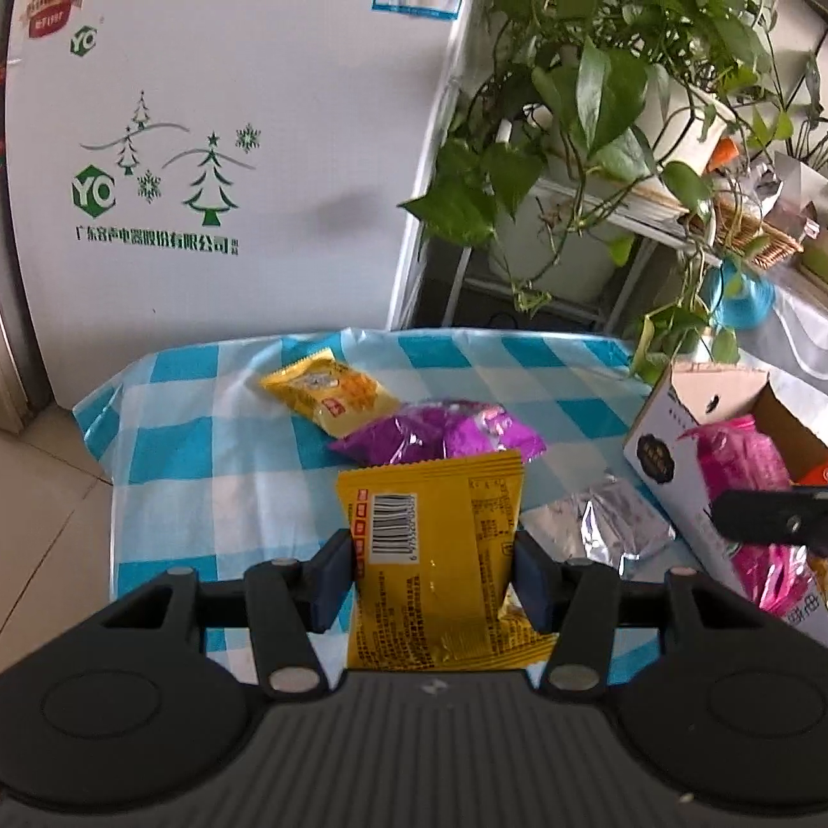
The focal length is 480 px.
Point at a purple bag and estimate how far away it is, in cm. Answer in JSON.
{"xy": [440, 434], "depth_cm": 25.7}
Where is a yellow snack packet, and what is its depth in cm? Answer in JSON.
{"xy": [437, 561], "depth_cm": 13.8}
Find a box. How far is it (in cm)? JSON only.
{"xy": [663, 446], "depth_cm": 31.3}
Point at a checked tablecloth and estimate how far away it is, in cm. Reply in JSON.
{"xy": [185, 459], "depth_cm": 26.6}
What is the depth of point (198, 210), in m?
0.364
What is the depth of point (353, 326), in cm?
43.3
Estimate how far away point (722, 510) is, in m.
0.136
